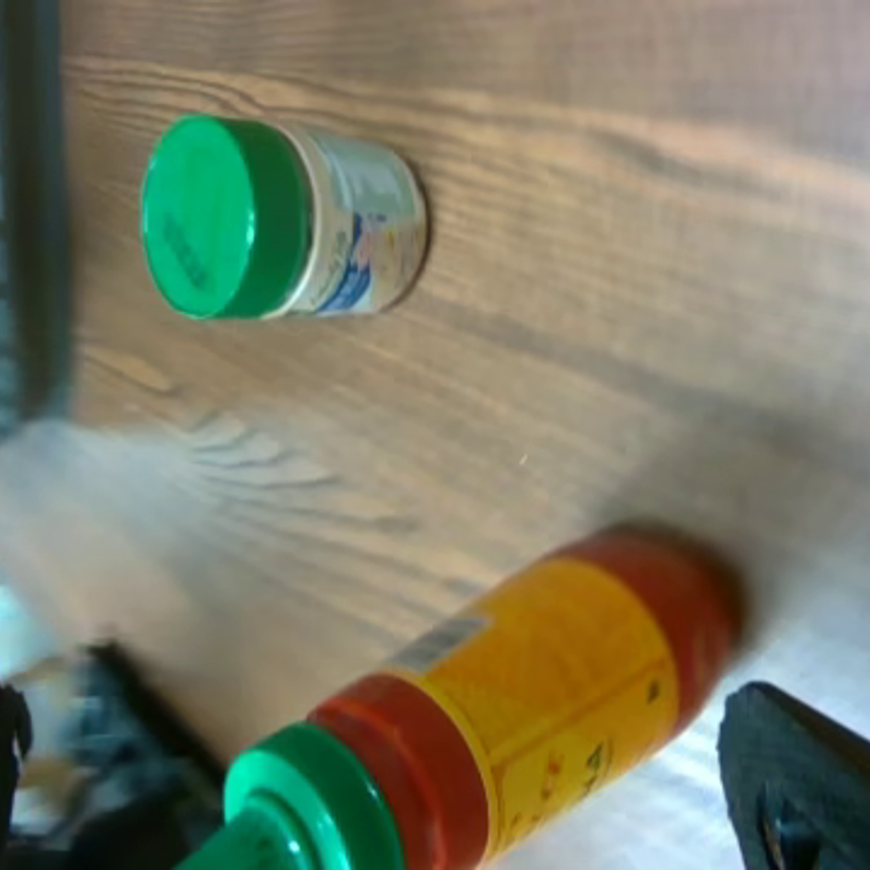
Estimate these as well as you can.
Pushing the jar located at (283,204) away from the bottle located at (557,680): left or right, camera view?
Left
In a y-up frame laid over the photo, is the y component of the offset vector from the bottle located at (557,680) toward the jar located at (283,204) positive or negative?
Positive
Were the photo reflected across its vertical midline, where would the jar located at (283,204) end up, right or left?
Right
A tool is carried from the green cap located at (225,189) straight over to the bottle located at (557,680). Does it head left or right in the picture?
Right
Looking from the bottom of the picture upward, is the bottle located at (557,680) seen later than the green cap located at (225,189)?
No
